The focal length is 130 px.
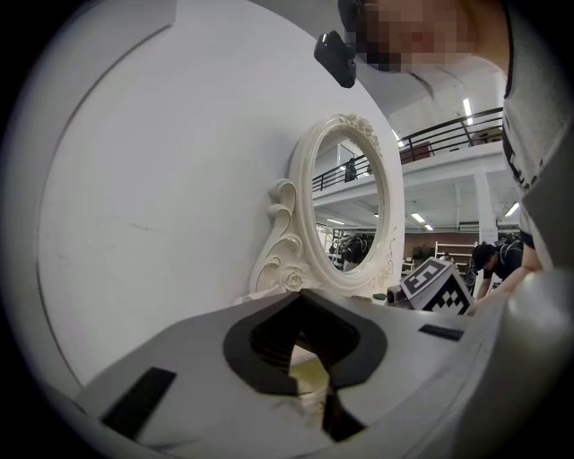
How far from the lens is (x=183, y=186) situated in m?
0.230

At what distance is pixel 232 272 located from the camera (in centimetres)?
27.8

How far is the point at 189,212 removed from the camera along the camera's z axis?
239 mm

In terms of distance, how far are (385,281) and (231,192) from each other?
675 mm

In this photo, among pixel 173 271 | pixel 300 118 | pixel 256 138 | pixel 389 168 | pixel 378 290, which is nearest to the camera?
pixel 173 271

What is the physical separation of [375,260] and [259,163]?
53.9 cm

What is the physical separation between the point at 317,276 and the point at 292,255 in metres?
0.096

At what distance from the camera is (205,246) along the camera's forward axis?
255 mm

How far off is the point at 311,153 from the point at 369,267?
1.483ft

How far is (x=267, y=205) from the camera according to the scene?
315 mm

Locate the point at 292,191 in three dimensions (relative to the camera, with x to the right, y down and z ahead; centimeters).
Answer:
(-0.1, -8.7, 31.5)

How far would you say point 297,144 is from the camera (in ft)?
1.144

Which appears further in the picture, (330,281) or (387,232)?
(387,232)

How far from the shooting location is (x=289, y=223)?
1.053 feet

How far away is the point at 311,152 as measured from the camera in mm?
325

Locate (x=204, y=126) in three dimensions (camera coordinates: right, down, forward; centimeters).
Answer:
(-20.5, -23.6, 23.8)

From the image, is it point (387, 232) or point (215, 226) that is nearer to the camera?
point (215, 226)
